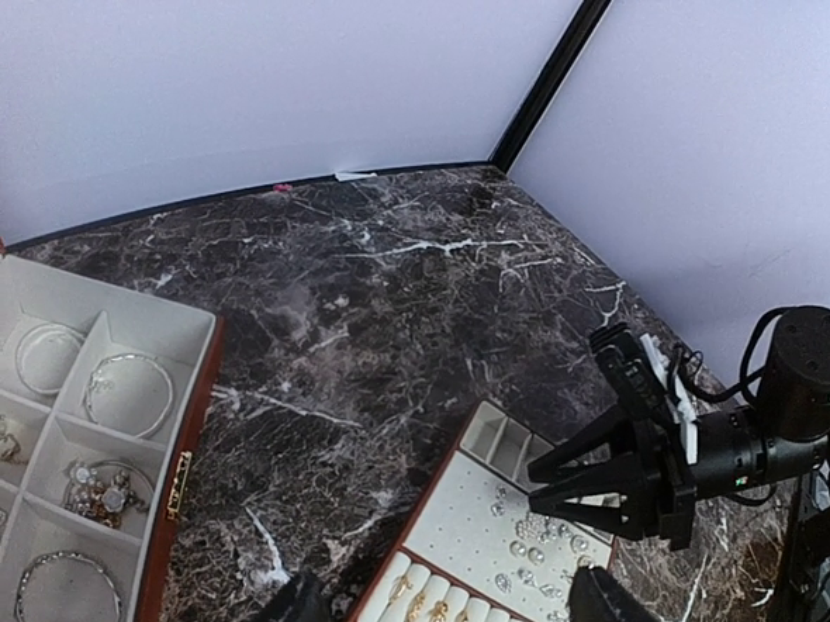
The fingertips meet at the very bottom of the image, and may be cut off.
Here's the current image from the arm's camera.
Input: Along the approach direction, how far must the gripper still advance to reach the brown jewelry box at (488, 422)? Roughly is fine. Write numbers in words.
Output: two hundred fifty-two millimetres
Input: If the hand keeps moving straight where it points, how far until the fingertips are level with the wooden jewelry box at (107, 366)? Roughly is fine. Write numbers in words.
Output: one hundred eighty-three millimetres
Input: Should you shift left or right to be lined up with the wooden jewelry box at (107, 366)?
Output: left
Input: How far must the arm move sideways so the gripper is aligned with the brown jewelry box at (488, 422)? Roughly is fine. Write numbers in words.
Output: right by thirty-five millimetres
